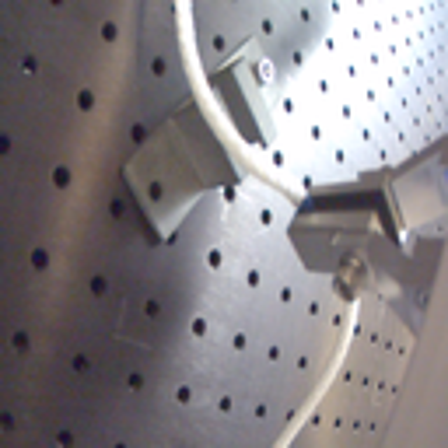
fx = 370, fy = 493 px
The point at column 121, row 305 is 0.0 centimetres above the table.
